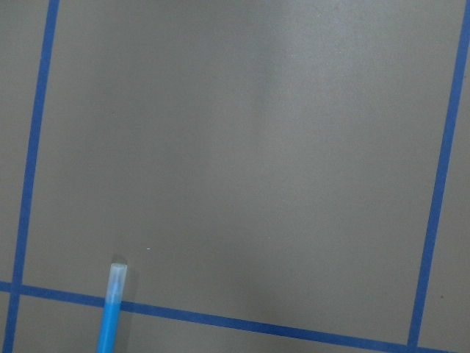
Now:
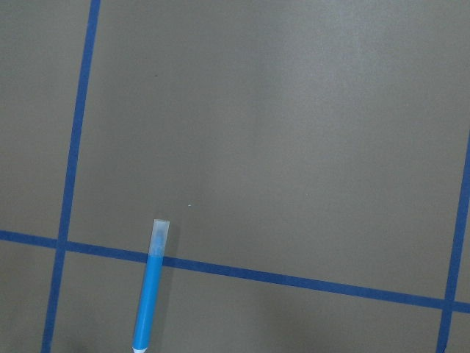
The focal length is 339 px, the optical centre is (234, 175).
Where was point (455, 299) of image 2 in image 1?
[418, 345]
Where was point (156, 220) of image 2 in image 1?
[112, 265]
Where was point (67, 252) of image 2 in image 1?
[21, 296]
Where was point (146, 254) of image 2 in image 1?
[103, 299]
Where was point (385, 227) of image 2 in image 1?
[349, 272]
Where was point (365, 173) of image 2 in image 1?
[329, 217]
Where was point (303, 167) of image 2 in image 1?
[266, 210]
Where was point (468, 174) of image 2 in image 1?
[433, 218]
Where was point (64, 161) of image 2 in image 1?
[17, 202]
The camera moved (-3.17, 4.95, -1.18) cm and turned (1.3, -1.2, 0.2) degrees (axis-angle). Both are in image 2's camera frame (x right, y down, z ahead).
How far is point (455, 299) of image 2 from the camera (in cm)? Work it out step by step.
Same point in image 1: (418, 345)
Lens distortion: small
Without the rotation = (418, 345) rotated by (-1.3, 1.2, -0.2) degrees = (430, 356)
Disparity in y = 356 − 299 = 57 px
Pixels from centre = 356 − 175 = 181 px
Depth = (focal length × move down − pixels from centre × move ahead) ÷ disparity = (339 × 4.95 − 181 × (-1.18)) ÷ 57 = (1678.05 − (-213.58)) ÷ 57 = 1891.63 ÷ 57 = 33.2 cm
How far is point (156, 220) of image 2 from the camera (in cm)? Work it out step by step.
Same point in image 1: (112, 265)
Lens distortion: small
Without the rotation = (112, 265) rotated by (-1.3, 1.2, -0.2) degrees = (120, 273)
Disparity in y = 273 − 220 = 53 px
Pixels from centre = 273 − 175 = 98 px
Depth = (focal length × move down − pixels from centre × move ahead) ÷ disparity = (339 × 4.95 − 98 × (-1.18)) ÷ 53 = (1678.05 − (-115.64)) ÷ 53 = 1793.69 ÷ 53 = 33.8 cm
